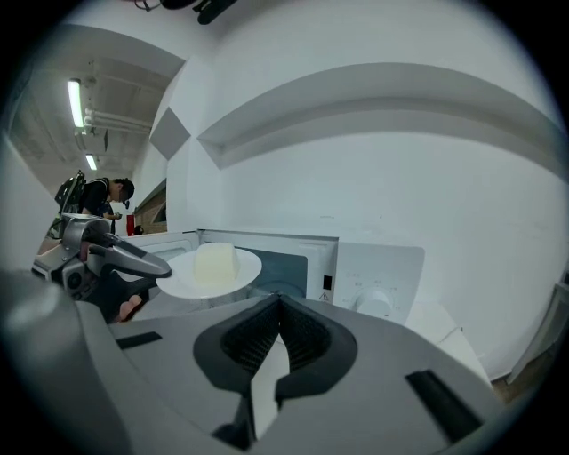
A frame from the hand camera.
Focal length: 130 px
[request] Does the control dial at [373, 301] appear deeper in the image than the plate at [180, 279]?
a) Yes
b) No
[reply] b
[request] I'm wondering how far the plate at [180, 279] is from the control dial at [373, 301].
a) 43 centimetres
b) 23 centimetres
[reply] b
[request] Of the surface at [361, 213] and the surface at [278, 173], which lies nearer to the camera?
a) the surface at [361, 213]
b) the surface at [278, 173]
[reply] a
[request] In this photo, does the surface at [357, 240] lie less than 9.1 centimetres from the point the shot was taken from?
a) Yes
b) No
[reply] b
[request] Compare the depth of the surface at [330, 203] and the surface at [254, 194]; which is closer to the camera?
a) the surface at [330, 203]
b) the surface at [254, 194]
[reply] a
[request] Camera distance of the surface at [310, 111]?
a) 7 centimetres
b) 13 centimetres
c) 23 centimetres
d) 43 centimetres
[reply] d
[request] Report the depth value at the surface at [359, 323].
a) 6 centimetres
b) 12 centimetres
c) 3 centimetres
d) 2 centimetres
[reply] a
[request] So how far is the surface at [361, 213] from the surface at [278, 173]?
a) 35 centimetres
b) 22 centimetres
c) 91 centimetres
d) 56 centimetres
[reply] a
